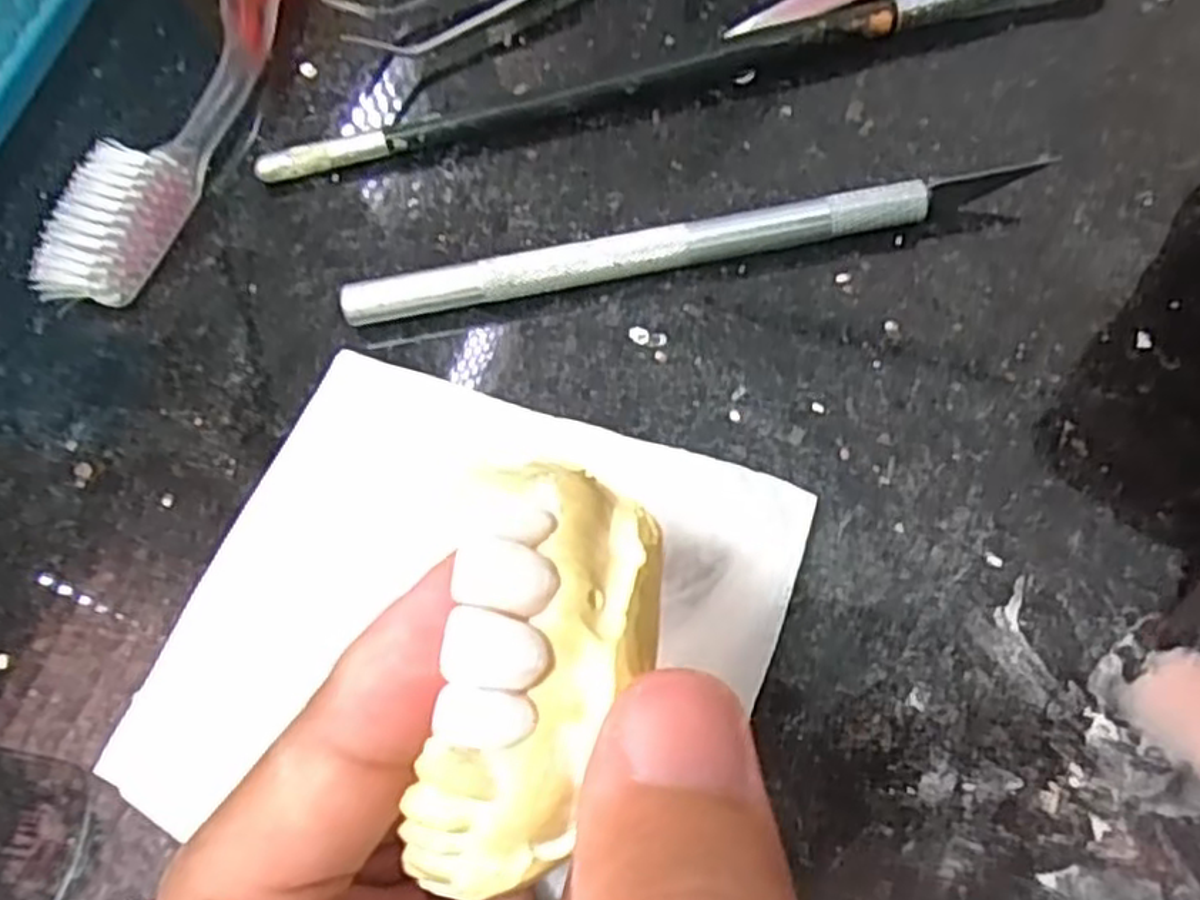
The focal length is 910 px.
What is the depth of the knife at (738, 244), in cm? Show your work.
Edge pixels: (340, 303), (1027, 176)
Actual size parallel to the image plane ~ 13.7 cm
Size in the image = sqrt((1027 - 340)**2 + (303 - 176)**2) = 699 px
Distance = focal length * actual size / size in the image = 910 * 13.7 / 699 = 17.8 cm
